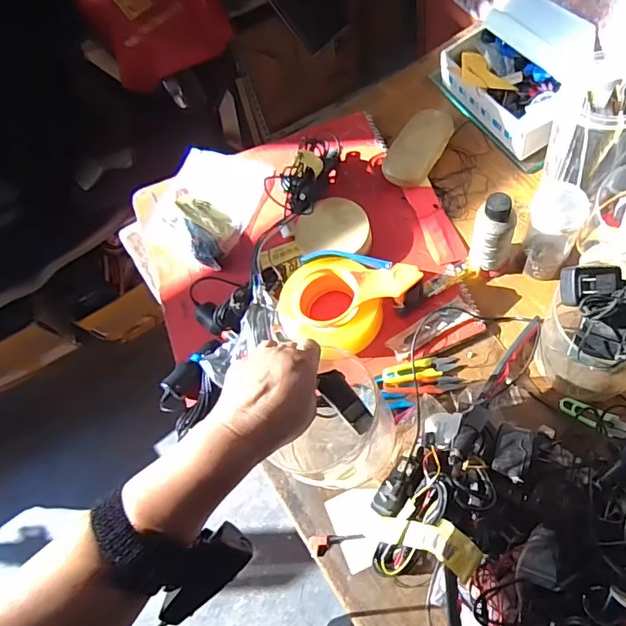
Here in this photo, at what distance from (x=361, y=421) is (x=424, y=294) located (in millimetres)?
215

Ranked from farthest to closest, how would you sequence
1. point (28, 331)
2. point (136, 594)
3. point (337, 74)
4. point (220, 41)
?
1. point (337, 74)
2. point (28, 331)
3. point (220, 41)
4. point (136, 594)

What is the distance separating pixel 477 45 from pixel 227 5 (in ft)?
2.905

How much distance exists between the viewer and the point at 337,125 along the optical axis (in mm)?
778

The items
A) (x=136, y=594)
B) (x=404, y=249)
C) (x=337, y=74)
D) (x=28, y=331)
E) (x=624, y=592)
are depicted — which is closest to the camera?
(x=136, y=594)

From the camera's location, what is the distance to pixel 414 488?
0.486 metres

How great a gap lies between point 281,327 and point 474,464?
27.8 cm

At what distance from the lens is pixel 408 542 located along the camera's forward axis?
472mm

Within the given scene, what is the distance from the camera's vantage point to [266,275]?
25.74 inches

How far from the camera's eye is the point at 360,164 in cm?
74.6

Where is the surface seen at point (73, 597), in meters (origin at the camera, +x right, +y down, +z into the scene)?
(-0.137, 0.171, 0.317)

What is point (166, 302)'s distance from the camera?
71.3cm

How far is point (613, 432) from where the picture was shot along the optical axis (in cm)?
50.3

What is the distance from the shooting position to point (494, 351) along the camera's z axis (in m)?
0.588

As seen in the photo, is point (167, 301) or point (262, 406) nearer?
point (262, 406)

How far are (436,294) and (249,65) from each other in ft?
4.050

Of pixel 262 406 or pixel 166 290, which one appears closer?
pixel 262 406

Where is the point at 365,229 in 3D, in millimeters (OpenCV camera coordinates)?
(79, -110, 664)

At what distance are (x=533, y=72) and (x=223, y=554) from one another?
2.332 feet

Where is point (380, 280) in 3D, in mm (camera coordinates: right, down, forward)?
(87, -37, 587)

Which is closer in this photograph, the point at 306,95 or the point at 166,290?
the point at 166,290

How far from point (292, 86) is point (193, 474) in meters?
1.567

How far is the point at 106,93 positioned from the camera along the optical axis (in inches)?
52.90
